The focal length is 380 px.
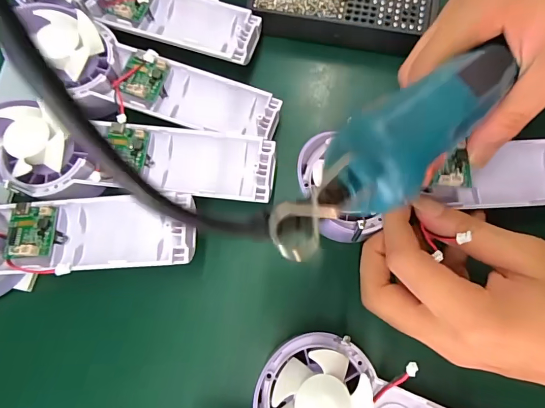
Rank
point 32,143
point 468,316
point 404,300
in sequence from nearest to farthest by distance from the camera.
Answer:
point 468,316, point 404,300, point 32,143

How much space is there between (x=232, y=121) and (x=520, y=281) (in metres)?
0.200

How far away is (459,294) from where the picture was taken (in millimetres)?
169

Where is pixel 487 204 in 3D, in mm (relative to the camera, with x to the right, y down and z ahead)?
(126, 0, 216)

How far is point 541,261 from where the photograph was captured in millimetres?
174

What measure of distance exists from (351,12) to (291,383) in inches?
10.03

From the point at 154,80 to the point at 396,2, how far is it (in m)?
0.186

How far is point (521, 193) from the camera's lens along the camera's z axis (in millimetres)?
225

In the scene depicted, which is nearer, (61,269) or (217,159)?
(61,269)

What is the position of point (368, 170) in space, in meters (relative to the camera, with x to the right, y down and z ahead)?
(0.030, -0.010, 0.117)

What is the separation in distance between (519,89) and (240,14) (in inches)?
7.44

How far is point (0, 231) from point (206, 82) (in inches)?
6.15

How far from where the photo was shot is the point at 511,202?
0.215m

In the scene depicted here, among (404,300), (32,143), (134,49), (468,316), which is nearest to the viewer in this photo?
(468,316)

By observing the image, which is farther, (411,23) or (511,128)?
(411,23)

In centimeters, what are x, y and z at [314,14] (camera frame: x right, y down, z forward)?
(3.2, -14.0, 27.9)

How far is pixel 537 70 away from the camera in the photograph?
186mm

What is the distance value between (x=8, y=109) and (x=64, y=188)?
58 millimetres

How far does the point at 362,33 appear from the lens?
270mm

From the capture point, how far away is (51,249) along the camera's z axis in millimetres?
230

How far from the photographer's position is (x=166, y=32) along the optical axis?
288mm

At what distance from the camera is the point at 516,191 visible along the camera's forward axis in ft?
0.739

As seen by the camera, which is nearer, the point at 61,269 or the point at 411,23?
the point at 61,269
